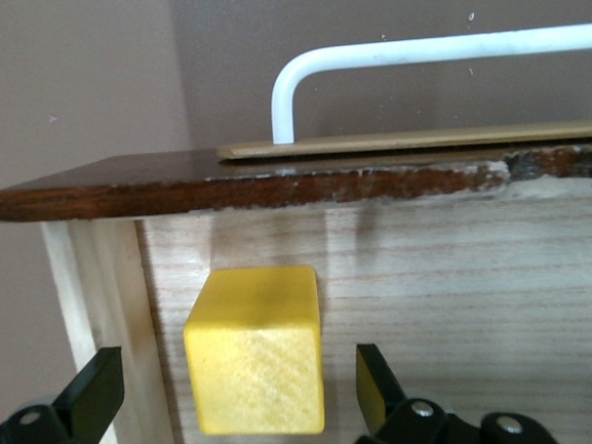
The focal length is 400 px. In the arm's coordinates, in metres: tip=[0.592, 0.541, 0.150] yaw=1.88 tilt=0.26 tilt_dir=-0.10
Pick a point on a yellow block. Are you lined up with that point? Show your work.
Yellow block: pixel (253, 324)
Going straight down, the gripper lands at: (240, 352)
Offset right in the picture ~ 0.008 m
Offset up in the picture ~ 0.023 m
Picture right, in the arm's axes = (cos(yaw), sin(yaw)) = (cos(1.88), sin(1.88)) = (-0.304, 0.953)
Picture up, in the arm's axes = (-sin(yaw), cos(yaw)) = (-0.953, -0.304)
Move = offset right * picture right + offset up * picture up = 0.008 * (-0.304, 0.953) + 0.023 * (-0.953, -0.304) = (-0.024, 0.001) m
Target = tip + move = (0.592, 0.541) + (-0.024, 0.001) = (0.568, 0.542) m
Distance to move = sqrt((-0.024)**2 + 0.001**2) = 0.024 m
Lined up (within 0.02 m)? 0.024 >= 0.02, so no
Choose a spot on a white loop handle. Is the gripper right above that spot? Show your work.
White loop handle: pixel (575, 37)
Going straight down, the gripper lands at: (240, 352)
Offset right in the picture ~ 0.120 m
Offset up in the picture ~ 0.119 m
Picture right, in the arm's axes = (cos(yaw), sin(yaw)) = (cos(1.88), sin(1.88)) = (-0.304, 0.953)
Picture up, in the arm's axes = (-sin(yaw), cos(yaw)) = (-0.953, -0.304)
Move = offset right * picture right + offset up * picture up = 0.120 * (-0.304, 0.953) + 0.119 * (-0.953, -0.304) = (-0.150, 0.078) m
Target = tip + move = (0.592, 0.541) + (-0.150, 0.078) = (0.442, 0.619) m
Distance to move = sqrt((-0.150)**2 + 0.078**2) = 0.169 m
Lined up (within 0.02 m)? 0.169 >= 0.02, so no
